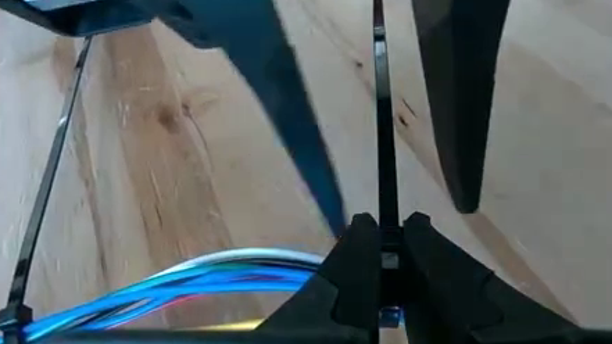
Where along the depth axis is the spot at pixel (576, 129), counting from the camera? 7.7 inches.
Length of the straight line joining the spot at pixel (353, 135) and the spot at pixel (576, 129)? 4.0 inches.
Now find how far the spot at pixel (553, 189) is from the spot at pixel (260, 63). 5.3 inches.
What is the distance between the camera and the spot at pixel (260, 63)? 4.5 inches.
